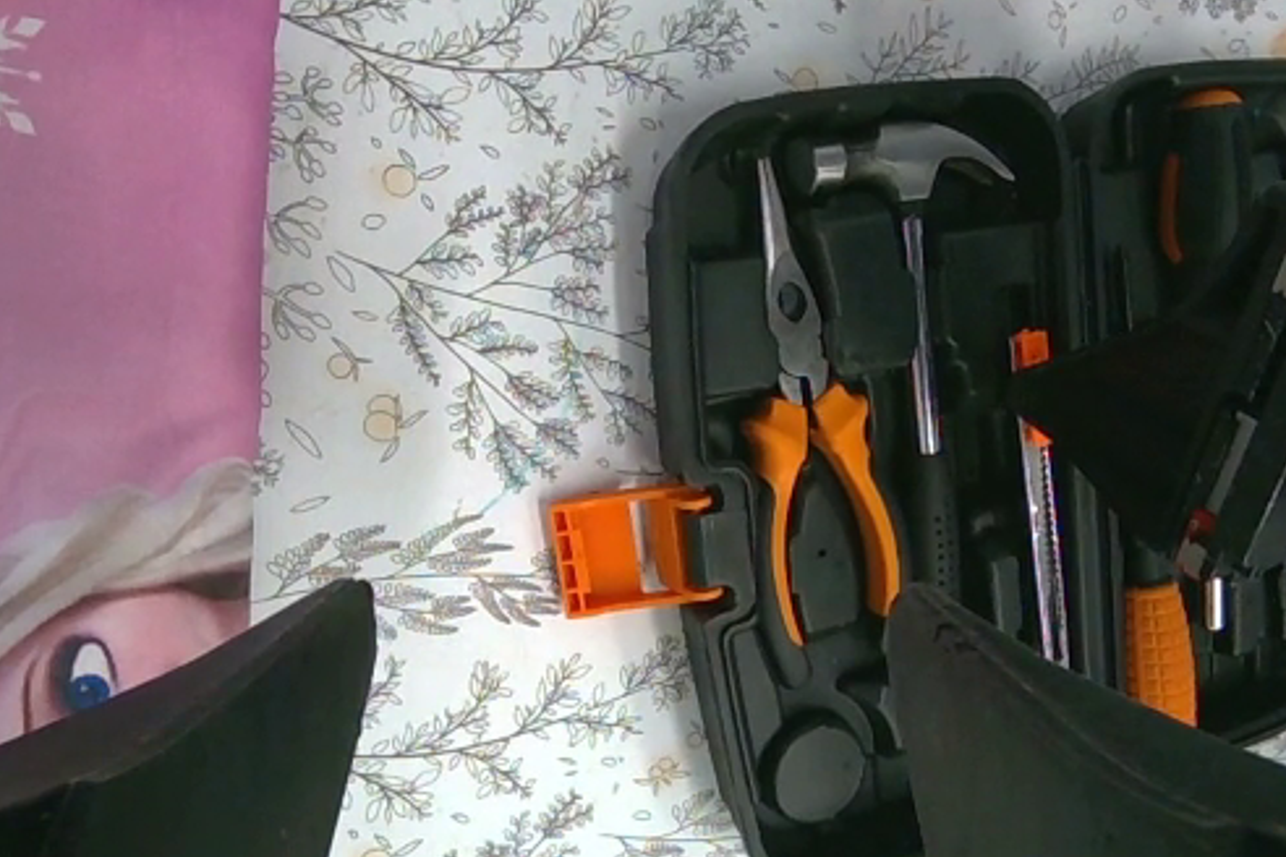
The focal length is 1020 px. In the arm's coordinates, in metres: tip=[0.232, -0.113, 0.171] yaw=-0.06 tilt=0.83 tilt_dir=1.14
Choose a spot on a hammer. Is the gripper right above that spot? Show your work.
Hammer: at (910, 155)
Spot straight below the gripper: (433, 472)
Error right in the picture ≈ 0.145 m
Error up in the picture ≈ 0.097 m
Picture right, in the arm's axes = (cos(yaw), sin(yaw)) = (cos(-0.06), sin(-0.06)) = (0.998, -0.060)
Picture up, in the arm's axes = (-sin(yaw), cos(yaw)) = (0.060, 0.998)
Move = error right × picture right + error up × picture up = 0.145 × (0.998, -0.060) + 0.097 × (0.060, 0.998) = (0.151, 0.088) m
Target = tip + move = (0.232, -0.113) + (0.151, 0.088) = (0.383, -0.025) m
Length of the move = √(0.151² + 0.088²) = 0.175 m
Lined up (within 0.02 m)? 0.175 ≥ 0.02, so no
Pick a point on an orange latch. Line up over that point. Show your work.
Orange latch: at (597, 549)
Spot straight below the gripper: (433, 472)
Error right in the picture ≈ 0.049 m
Error up in the picture ≈ -0.025 m
Picture right, in the arm's axes = (cos(yaw), sin(yaw)) = (cos(-0.06), sin(-0.06)) = (0.998, -0.060)
Picture up, in the arm's axes = (-sin(yaw), cos(yaw)) = (0.060, 0.998)
Move = error right × picture right + error up × picture up = 0.049 × (0.998, -0.060) + (-0.025) × (0.060, 0.998) = (0.047, -0.028) m
Target = tip + move = (0.232, -0.113) + (0.047, -0.028) = (0.279, -0.141) m
Length of the move = √(0.047² + (-0.028)²) = 0.055 m
Lined up to begin with (within 0.02 m)? 0.055 ≥ 0.02, so no
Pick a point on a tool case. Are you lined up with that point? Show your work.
Tool case: at (1049, 249)
Spot straight below the gripper: (433, 472)
Error right in the picture ≈ 0.198 m
Error up in the picture ≈ 0.069 m
Picture right, in the arm's axes = (cos(yaw), sin(yaw)) = (cos(-0.06), sin(-0.06)) = (0.998, -0.060)
Picture up, in the arm's axes = (-sin(yaw), cos(yaw)) = (0.060, 0.998)
Move = error right × picture right + error up × picture up = 0.198 × (0.998, -0.060) + 0.069 × (0.060, 0.998) = (0.202, 0.057) m
Target = tip + move = (0.232, -0.113) + (0.202, 0.057) = (0.434, -0.056) m
Length of the move = √(0.202² + 0.057²) = 0.210 m
Lined up (within 0.02 m)? 0.210 ≥ 0.02, so no
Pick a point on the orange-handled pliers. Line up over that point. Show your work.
Orange-handled pliers: at (816, 411)
Spot straight below the gripper: (433, 472)
Error right in the picture ≈ 0.114 m
Error up in the picture ≈ 0.017 m
Picture right, in the arm's axes = (cos(yaw), sin(yaw)) = (cos(-0.06), sin(-0.06)) = (0.998, -0.060)
Picture up, in the arm's axes = (-sin(yaw), cos(yaw)) = (0.060, 0.998)
Move = error right × picture right + error up × picture up = 0.114 × (0.998, -0.060) + 0.017 × (0.060, 0.998) = (0.115, 0.010) m
Target = tip + move = (0.232, -0.113) + (0.115, 0.010) = (0.347, -0.103) m
Length of the move = √(0.115² + 0.010²) = 0.115 m
Lined up to begin with (within 0.02 m)? 0.115 ≥ 0.02, so no
